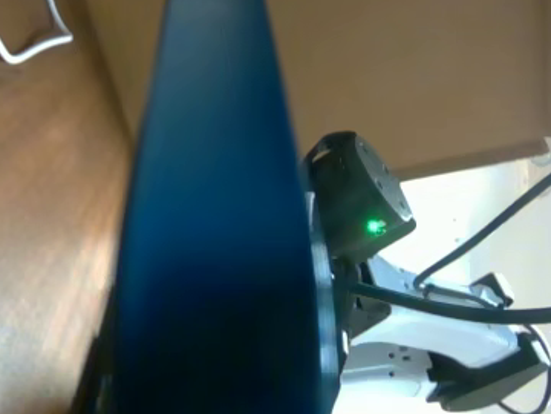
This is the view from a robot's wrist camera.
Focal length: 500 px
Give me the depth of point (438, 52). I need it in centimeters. 89.7 cm
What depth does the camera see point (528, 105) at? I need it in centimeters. 96.2 cm
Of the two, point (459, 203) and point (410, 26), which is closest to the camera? Point (410, 26)
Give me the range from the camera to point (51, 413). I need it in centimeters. 6.2 cm
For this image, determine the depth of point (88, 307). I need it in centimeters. 57.3 cm
